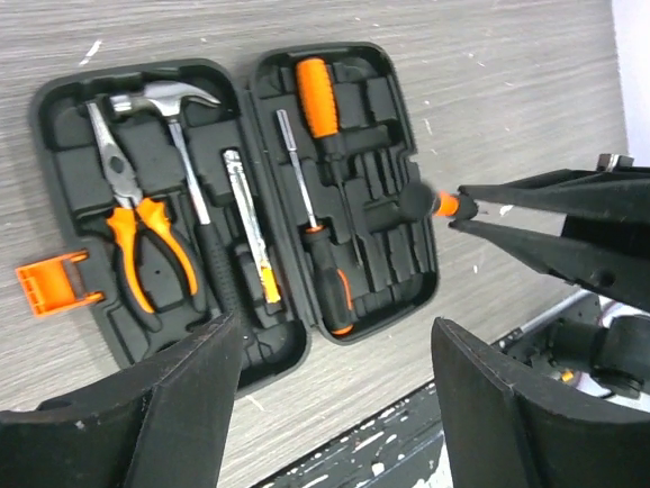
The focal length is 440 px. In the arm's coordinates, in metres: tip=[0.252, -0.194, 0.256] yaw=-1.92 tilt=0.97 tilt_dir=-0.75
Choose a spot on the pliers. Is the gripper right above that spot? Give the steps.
Pliers: pixel (118, 169)
Spot straight below the gripper: (198, 287)
Error right in the image ≈ -0.055 m
Error up in the image ≈ 0.084 m
Image right, in the arm's axes = (cos(yaw), sin(yaw)) = (cos(-1.92), sin(-1.92)) = (-0.342, -0.940)
Image up, in the arm's axes = (-sin(yaw), cos(yaw)) = (0.940, -0.342)
Move = error right * image right + error up * image up = -0.055 * (-0.342, -0.940) + 0.084 * (0.940, -0.342) = (0.098, 0.023) m
Target = tip + move = (0.252, -0.194) + (0.098, 0.023) = (0.350, -0.171) m
Length of the move = sqrt(0.098^2 + 0.023^2) = 0.101 m
Lined up (within 0.02 m)? 0.101 >= 0.02, so no
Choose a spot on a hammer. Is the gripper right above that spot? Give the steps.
Hammer: pixel (163, 96)
Spot straight below the gripper: (198, 287)
Error right in the image ≈ -0.027 m
Error up in the image ≈ 0.138 m
Image right, in the arm's axes = (cos(yaw), sin(yaw)) = (cos(-1.92), sin(-1.92)) = (-0.342, -0.940)
Image up, in the arm's axes = (-sin(yaw), cos(yaw)) = (0.940, -0.342)
Move = error right * image right + error up * image up = -0.027 * (-0.342, -0.940) + 0.138 * (0.940, -0.342) = (0.139, -0.022) m
Target = tip + move = (0.252, -0.194) + (0.139, -0.022) = (0.391, -0.216) m
Length of the move = sqrt(0.139^2 + (-0.022)^2) = 0.141 m
Lined up (within 0.02 m)? 0.141 >= 0.02, so no
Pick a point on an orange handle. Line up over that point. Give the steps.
Orange handle: pixel (313, 78)
Spot straight below the gripper: (198, 287)
Error right in the image ≈ 0.088 m
Error up in the image ≈ 0.174 m
Image right, in the arm's axes = (cos(yaw), sin(yaw)) = (cos(-1.92), sin(-1.92)) = (-0.342, -0.940)
Image up, in the arm's axes = (-sin(yaw), cos(yaw)) = (0.940, -0.342)
Move = error right * image right + error up * image up = 0.088 * (-0.342, -0.940) + 0.174 * (0.940, -0.342) = (0.133, -0.142) m
Target = tip + move = (0.252, -0.194) + (0.133, -0.142) = (0.385, -0.336) m
Length of the move = sqrt(0.133^2 + (-0.142)^2) = 0.195 m
Already lined up (within 0.02 m)? 0.195 >= 0.02, so no
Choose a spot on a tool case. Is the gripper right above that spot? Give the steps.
Tool case: pixel (395, 278)
Spot straight below the gripper: (198, 287)
Error right in the image ≈ 0.186 m
Error up in the image ≈ 0.006 m
Image right, in the arm's axes = (cos(yaw), sin(yaw)) = (cos(-1.92), sin(-1.92)) = (-0.342, -0.940)
Image up, in the arm's axes = (-sin(yaw), cos(yaw)) = (0.940, -0.342)
Move = error right * image right + error up * image up = 0.186 * (-0.342, -0.940) + 0.006 * (0.940, -0.342) = (-0.058, -0.177) m
Target = tip + move = (0.252, -0.194) + (-0.058, -0.177) = (0.194, -0.371) m
Length of the move = sqrt((-0.058)^2 + (-0.177)^2) = 0.186 m
Lined up (within 0.02 m)? 0.186 >= 0.02, so no
